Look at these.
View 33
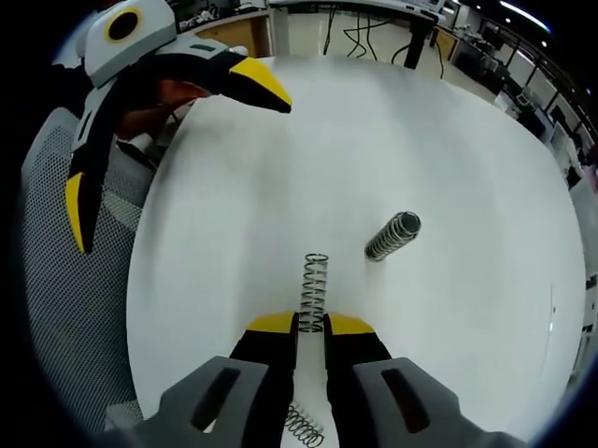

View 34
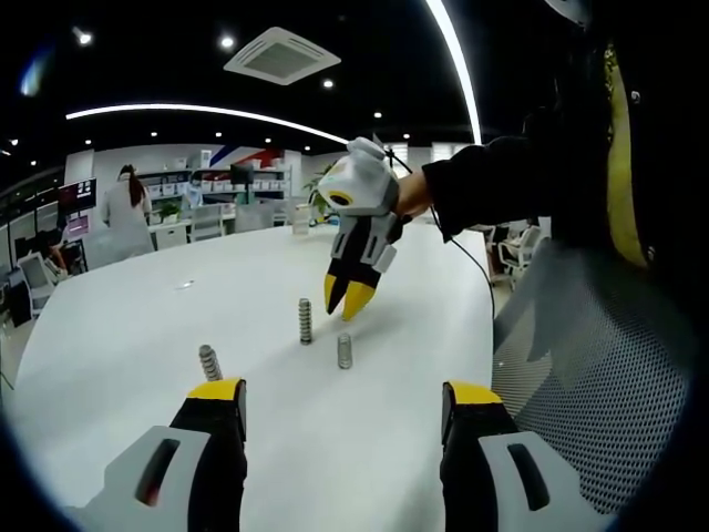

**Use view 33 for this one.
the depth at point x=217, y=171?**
16.7cm.

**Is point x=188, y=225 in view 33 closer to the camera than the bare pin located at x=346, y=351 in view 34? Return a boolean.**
True

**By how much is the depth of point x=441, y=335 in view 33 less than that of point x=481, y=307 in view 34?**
27.5cm.

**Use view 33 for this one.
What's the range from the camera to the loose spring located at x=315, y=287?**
12.8cm.

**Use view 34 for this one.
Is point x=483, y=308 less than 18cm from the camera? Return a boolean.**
False

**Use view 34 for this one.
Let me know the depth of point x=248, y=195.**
393.2cm.

